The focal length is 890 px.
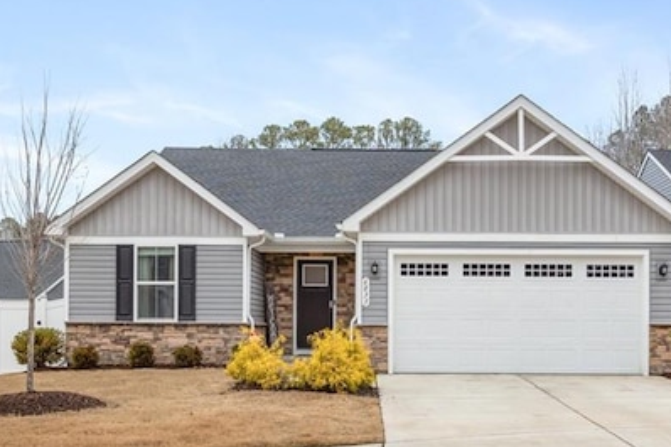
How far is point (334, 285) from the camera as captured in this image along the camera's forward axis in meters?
20.7

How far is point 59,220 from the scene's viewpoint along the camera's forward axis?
18.5 m

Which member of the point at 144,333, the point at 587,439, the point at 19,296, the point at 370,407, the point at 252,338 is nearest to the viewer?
the point at 587,439

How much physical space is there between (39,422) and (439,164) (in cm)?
918

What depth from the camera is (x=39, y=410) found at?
39.1ft

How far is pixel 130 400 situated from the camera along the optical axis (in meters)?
13.1

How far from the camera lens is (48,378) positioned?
1651 centimetres

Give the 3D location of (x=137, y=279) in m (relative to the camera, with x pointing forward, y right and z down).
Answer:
(18.94, -4.13, 1.17)

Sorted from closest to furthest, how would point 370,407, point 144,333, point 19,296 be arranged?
point 370,407 → point 144,333 → point 19,296

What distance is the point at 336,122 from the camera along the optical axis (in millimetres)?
51461

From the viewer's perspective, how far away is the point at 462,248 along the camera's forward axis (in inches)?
679

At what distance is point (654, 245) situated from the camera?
16.9 meters

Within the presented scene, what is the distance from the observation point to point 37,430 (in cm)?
1050

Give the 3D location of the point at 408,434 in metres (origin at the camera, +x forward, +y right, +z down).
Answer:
(10.39, 0.86, 2.48)

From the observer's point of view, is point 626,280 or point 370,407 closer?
point 370,407

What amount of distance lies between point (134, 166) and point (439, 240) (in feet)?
21.5

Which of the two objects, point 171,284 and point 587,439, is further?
point 171,284

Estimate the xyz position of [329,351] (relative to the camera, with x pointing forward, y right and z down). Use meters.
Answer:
(13.99, -0.09, 2.01)

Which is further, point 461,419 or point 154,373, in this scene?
point 154,373

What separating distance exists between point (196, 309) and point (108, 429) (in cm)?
827

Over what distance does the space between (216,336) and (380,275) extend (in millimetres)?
3790

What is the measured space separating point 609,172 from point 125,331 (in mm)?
10348

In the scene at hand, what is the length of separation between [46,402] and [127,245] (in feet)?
22.9
